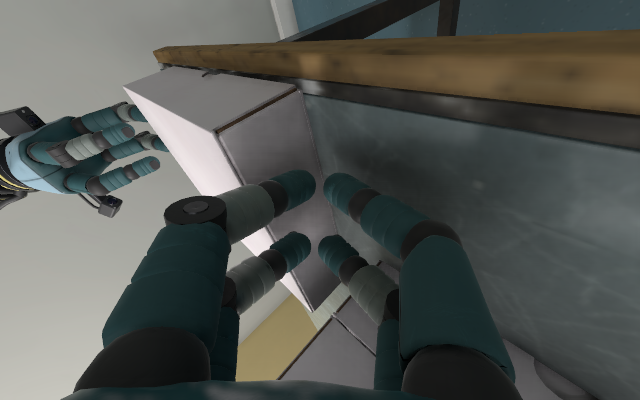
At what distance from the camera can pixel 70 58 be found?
0.688m

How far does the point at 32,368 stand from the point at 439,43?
1547mm

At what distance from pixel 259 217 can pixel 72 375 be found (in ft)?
5.104

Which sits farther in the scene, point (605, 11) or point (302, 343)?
point (302, 343)

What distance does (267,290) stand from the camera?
0.108 metres

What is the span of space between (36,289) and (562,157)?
1.322m

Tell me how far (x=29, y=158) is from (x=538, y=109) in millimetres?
364

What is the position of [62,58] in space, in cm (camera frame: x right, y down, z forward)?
(-71.6, -39.3, 67.8)

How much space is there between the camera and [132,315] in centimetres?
4.3

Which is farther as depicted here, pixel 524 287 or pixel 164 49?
pixel 164 49

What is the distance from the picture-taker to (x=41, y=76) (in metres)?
0.665

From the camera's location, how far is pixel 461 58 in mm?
68

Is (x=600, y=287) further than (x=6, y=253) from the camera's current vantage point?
No

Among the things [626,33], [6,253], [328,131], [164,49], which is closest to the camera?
[626,33]

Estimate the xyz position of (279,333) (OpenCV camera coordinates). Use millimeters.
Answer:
(-282, 931, 1701)

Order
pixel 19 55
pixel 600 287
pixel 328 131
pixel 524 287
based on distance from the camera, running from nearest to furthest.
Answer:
1. pixel 600 287
2. pixel 524 287
3. pixel 328 131
4. pixel 19 55

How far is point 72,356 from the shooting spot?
0.991 metres

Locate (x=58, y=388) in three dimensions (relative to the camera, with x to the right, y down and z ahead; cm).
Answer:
(-107.3, 77.3, 100.1)

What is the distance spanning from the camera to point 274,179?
4.09 inches

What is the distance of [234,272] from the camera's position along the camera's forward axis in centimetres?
10.4

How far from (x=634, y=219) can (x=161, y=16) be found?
110.6cm

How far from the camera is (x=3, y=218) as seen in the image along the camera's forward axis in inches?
28.24

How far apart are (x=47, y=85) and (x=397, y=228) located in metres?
1.038
